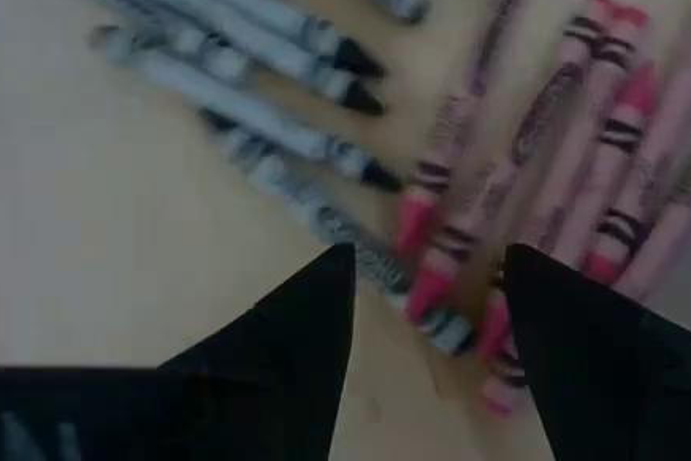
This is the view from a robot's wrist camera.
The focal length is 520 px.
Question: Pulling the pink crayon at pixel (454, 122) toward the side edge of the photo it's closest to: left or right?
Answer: right

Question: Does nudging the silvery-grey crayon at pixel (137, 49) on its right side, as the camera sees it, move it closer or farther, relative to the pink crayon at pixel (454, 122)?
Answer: farther

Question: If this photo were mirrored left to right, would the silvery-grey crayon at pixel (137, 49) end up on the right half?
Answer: yes

